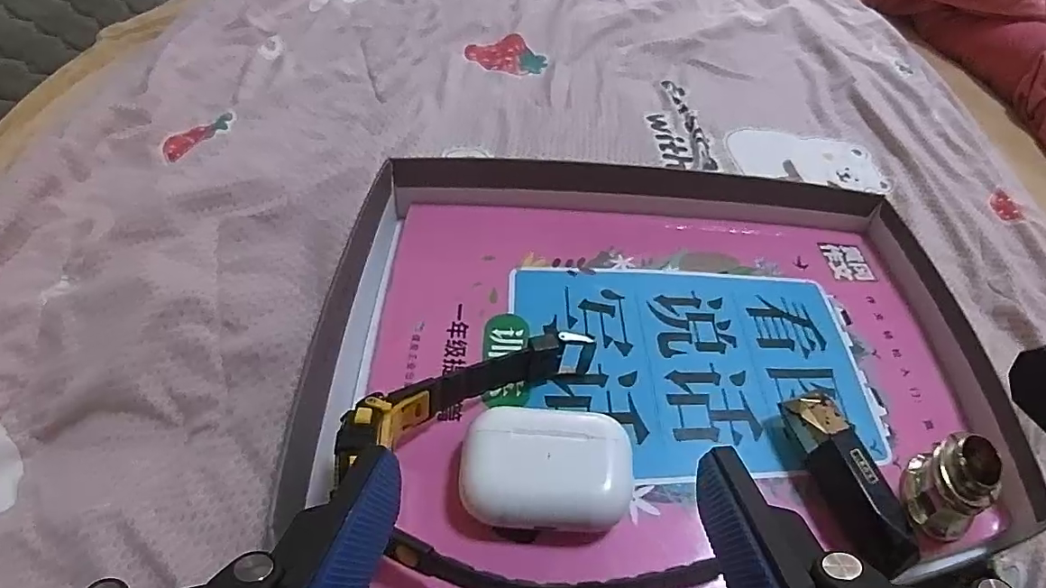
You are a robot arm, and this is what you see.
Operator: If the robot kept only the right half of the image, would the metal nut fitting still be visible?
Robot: yes
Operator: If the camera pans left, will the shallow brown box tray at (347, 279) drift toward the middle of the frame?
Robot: yes
